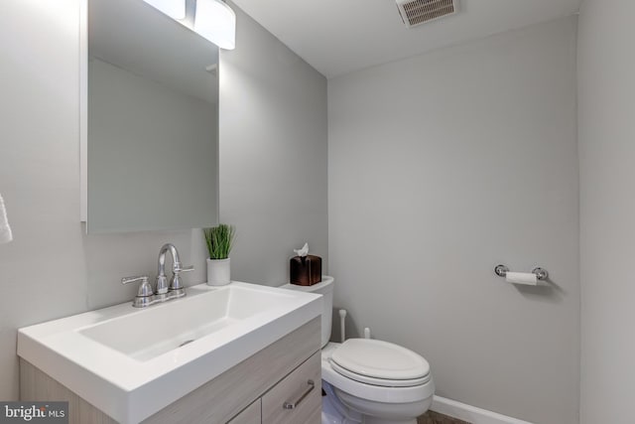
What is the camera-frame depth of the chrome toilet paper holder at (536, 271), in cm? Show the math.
Edge pixels: (494, 270), (549, 275)
True span across the line of sight ≈ 28.8 cm
Span in the image = √((549 − 494)² + (275 − 270)²) = 55 px
Focal length ≈ 300 px
Depth = focal length × true span ÷ span in the image = 300 × 28.8 ÷ 55 = 157.1 cm
